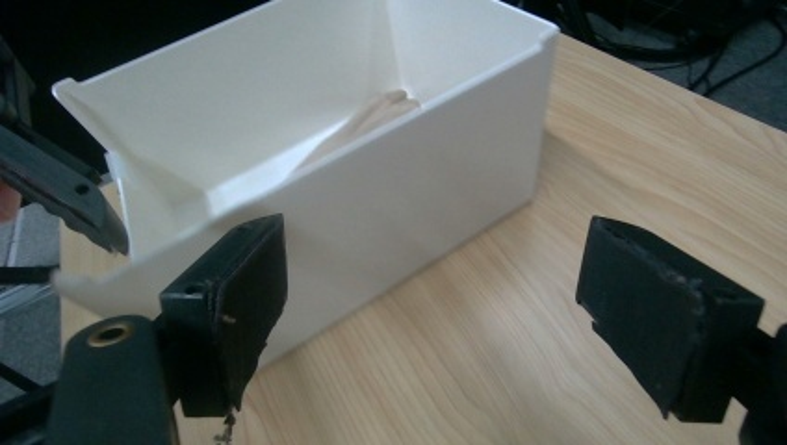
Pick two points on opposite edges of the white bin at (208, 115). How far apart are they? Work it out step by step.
Real size ≈ 32.6 cm
Edge pixels: (117, 180), (535, 180)
Apparent size = 535 - 117 = 418 px
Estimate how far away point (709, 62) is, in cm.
130.1
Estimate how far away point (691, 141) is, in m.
0.346
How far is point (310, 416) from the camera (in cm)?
26.3
